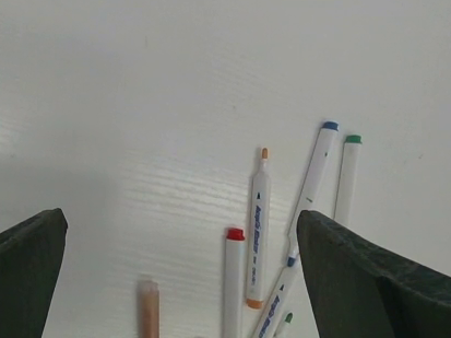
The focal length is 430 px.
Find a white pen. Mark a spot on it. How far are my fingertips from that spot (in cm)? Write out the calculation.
Where the fingertips would meet: pixel (180, 218), depth ≈ 14.9 cm
White pen: pixel (329, 131), depth ≈ 32.0 cm
Forward = object depth - fingertip depth = 32.0 - 14.9 = 17.1 cm
Right of the fingertips ≈ 10.5 cm
Down from the fingertips ≈ -4.6 cm
Distance = √(forward² + right² + down²) = √(17.1² + 10.5² + (-4.6)²) = 20.6 cm
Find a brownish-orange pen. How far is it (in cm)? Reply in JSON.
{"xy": [149, 295], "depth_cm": 27.4}
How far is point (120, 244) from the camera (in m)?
0.27
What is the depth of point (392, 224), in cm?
35.2
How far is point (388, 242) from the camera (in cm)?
35.1
